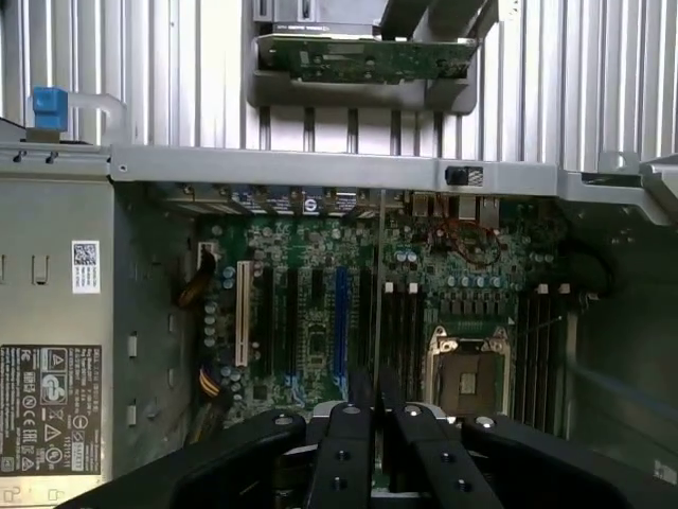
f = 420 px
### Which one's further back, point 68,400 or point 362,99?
point 362,99

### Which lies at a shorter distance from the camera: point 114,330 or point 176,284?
point 114,330

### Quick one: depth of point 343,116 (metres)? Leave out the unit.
0.375

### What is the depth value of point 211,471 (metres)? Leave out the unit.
0.083

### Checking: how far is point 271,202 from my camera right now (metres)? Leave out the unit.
0.268

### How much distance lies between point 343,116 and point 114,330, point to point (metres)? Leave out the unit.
0.263

